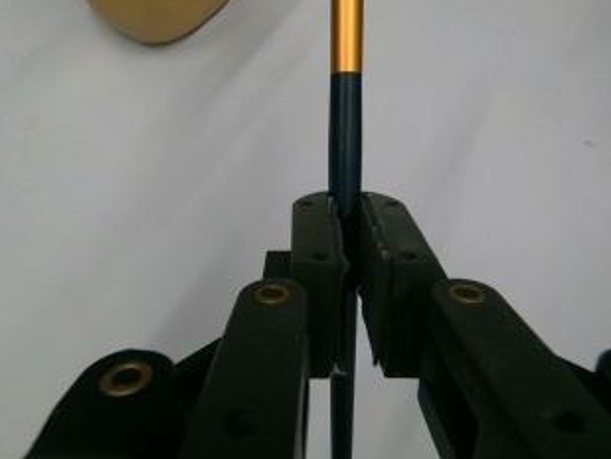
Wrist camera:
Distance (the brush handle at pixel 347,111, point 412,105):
14.1 centimetres
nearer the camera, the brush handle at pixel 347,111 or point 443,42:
The brush handle at pixel 347,111
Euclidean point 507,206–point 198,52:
17.2 centimetres
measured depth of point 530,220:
19.9 centimetres
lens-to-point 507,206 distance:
20.1 centimetres
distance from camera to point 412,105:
21.7 centimetres
